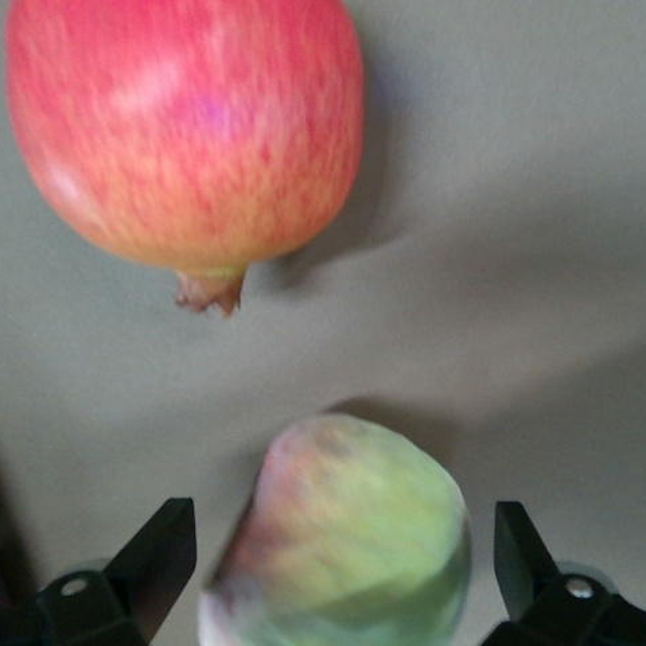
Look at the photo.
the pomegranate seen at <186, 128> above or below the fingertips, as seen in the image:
above
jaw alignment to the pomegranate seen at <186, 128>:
2.5 cm to the left / 10.2 cm up
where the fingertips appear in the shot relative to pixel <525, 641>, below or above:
above
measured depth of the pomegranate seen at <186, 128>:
9.2 cm
